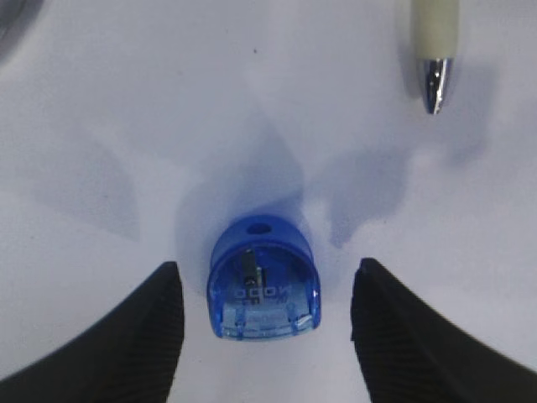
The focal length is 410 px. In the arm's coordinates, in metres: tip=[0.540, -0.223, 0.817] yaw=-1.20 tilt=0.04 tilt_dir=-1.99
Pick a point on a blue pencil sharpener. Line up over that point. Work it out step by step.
Blue pencil sharpener: at (263, 280)
Going straight down, the gripper lands at: (265, 264)
Offset right in the picture ≈ -0.001 m
Offset up in the picture ≈ -0.006 m
Picture right, in the arm's axes = (cos(yaw), sin(yaw)) = (cos(-1.20), sin(-1.20)) = (0.362, -0.932)
Picture up, in the arm's axes = (-sin(yaw), cos(yaw)) = (0.932, 0.362)
Move = offset right · picture right + offset up · picture up = -0.001 · (0.362, -0.932) + (-0.006) · (0.932, 0.362) = (-0.006, -0.001) m
Goal = tip + move = (0.540, -0.223) + (-0.006, -0.001) = (0.534, -0.224) m
Length of the move = √((-0.006)² + (-0.001)²) = 0.006 m
Lined up before moving (within 0.02 m)? 0.006 < 0.02, so yes
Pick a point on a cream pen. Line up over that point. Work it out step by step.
Cream pen: at (435, 50)
Going straight down, the gripper lands at: (265, 264)
Offset right in the picture ≈ 0.047 m
Offset up in the picture ≈ 0.059 m
Picture right, in the arm's axes = (cos(yaw), sin(yaw)) = (cos(-1.20), sin(-1.20)) = (0.362, -0.932)
Picture up, in the arm's axes = (-sin(yaw), cos(yaw)) = (0.932, 0.362)
Move = offset right · picture right + offset up · picture up = 0.047 · (0.362, -0.932) + 0.059 · (0.932, 0.362) = (0.072, -0.022) m
Goal = tip + move = (0.540, -0.223) + (0.072, -0.022) = (0.612, -0.245) m
Length of the move = √(0.072² + (-0.022)²) = 0.075 m
Lined up before moving (within 0.02 m)? 0.075 ≥ 0.02, so no
